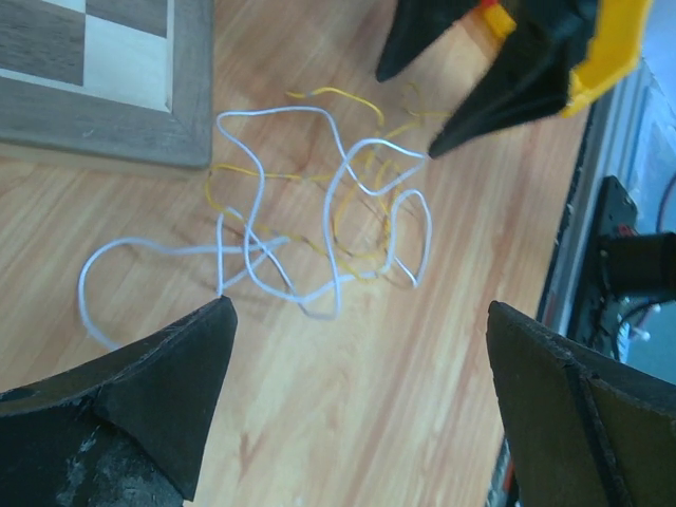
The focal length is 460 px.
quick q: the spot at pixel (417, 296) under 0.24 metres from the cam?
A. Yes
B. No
B.
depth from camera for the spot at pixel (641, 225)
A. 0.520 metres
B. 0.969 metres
A.
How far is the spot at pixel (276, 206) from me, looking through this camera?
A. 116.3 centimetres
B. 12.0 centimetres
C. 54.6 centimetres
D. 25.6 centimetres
D.
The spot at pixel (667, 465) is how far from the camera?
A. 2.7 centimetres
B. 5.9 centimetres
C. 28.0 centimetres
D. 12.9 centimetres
B.
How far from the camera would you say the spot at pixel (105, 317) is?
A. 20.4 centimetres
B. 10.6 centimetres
A.
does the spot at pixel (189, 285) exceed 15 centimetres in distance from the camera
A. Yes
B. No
A.
